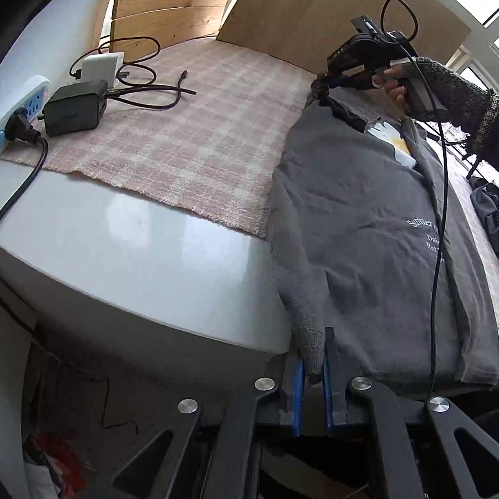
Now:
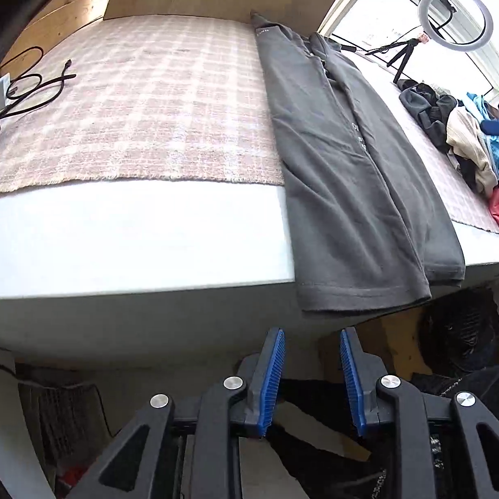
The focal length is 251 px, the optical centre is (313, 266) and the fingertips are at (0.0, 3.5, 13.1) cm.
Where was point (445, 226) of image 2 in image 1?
[491, 335]
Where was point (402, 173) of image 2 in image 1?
[467, 282]
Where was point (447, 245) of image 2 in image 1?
[491, 352]
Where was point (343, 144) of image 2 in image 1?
[420, 246]
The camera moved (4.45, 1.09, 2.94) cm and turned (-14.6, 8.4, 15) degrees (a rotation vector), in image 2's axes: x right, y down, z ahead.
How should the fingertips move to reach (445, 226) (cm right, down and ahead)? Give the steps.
Same point in image 1: (491, 335)
Lens distortion: too large to triangulate
Estimated depth ≈ 29.7 cm
Right of the camera ≈ 17.5 cm
Down from the camera ≈ -5.2 cm
Offset = (right, down, depth) − fingertips = (17.5, -5.2, 29.7) − (0.0, 3.5, 13.1) = (17.5, -8.7, 16.6) cm
Between the fingers? no
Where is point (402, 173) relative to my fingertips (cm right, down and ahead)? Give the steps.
Same point in image 1: (467, 282)
Lens distortion: too large to triangulate
Estimated depth ≈ 29.7 cm
Right of the camera ≈ 11.6 cm
Down from the camera ≈ -12.1 cm
Offset = (right, down, depth) − fingertips = (11.6, -12.1, 29.7) − (0.0, 3.5, 13.1) = (11.6, -15.6, 16.6) cm
Between the fingers? no
